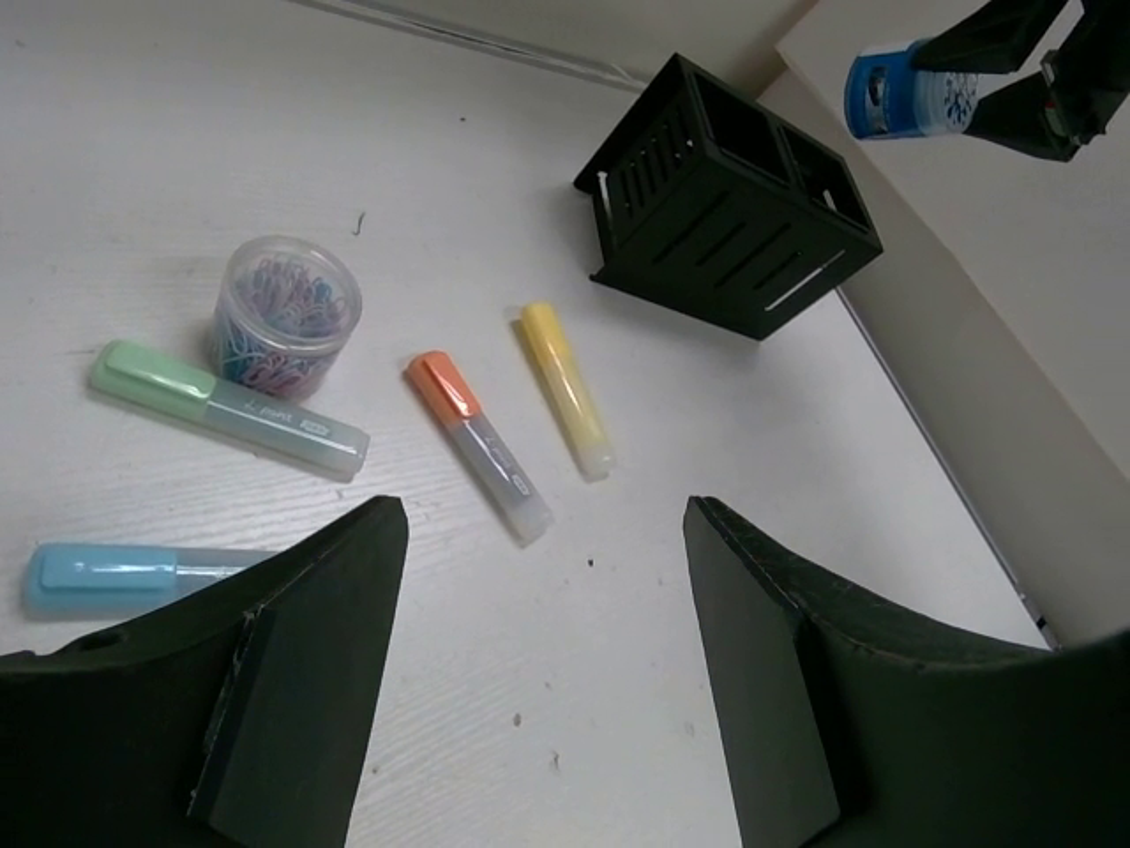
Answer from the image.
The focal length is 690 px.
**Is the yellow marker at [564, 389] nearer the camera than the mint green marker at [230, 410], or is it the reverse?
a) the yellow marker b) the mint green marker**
b

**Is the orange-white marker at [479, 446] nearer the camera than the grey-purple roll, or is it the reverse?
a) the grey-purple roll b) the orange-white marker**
a

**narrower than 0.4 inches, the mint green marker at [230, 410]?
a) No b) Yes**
a

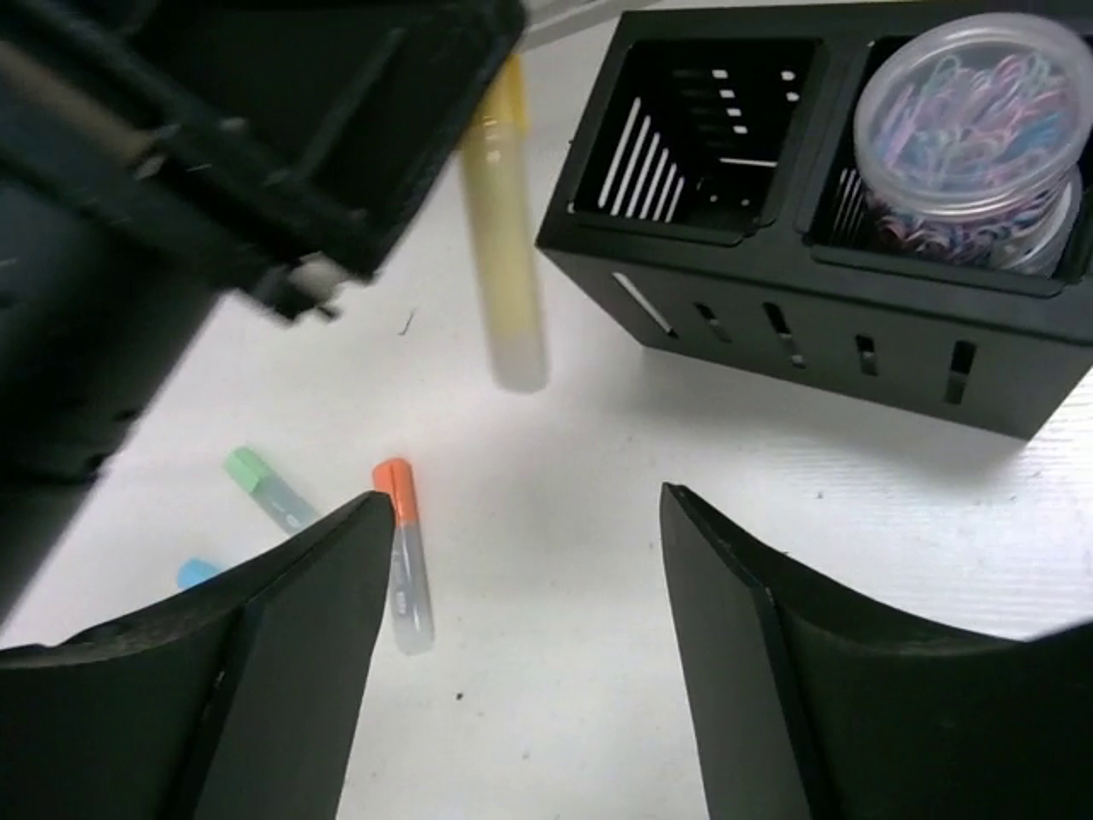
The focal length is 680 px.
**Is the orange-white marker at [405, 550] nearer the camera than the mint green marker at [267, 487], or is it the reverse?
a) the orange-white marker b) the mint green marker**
a

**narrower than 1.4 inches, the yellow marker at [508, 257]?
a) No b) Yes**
b

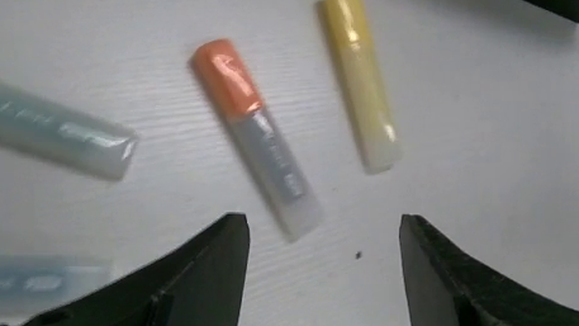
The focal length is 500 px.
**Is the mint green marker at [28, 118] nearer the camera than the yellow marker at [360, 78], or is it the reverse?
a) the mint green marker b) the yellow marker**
a

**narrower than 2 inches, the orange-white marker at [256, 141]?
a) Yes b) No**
a

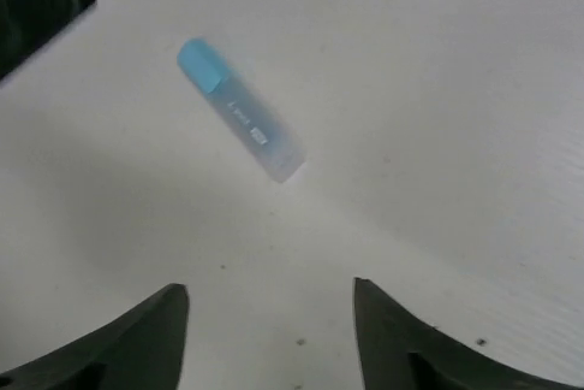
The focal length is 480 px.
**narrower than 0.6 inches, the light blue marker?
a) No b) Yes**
a

